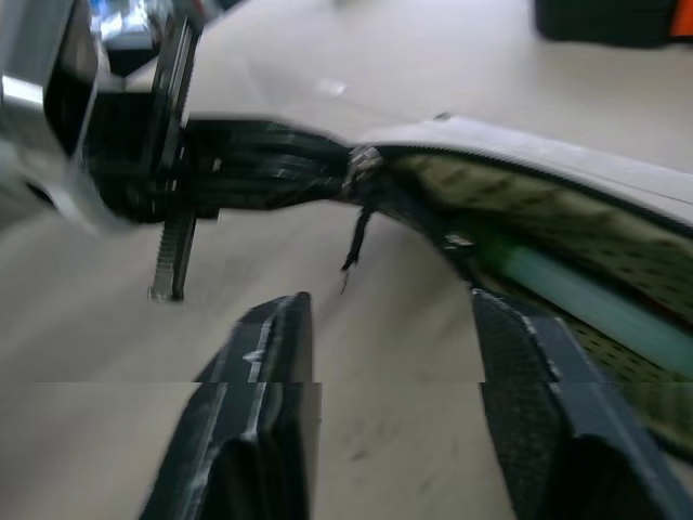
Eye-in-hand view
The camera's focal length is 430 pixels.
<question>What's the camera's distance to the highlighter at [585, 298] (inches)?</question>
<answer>5.9 inches</answer>
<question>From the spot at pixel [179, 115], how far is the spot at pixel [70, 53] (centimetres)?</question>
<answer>4.6 centimetres</answer>
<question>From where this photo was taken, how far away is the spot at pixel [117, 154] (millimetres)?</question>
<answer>154 millimetres</answer>
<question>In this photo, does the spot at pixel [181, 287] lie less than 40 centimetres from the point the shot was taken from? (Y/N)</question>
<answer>Y</answer>
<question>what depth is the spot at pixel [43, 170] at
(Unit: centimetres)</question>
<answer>13.9 centimetres</answer>
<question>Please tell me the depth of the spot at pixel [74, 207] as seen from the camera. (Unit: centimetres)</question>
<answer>15.7 centimetres</answer>
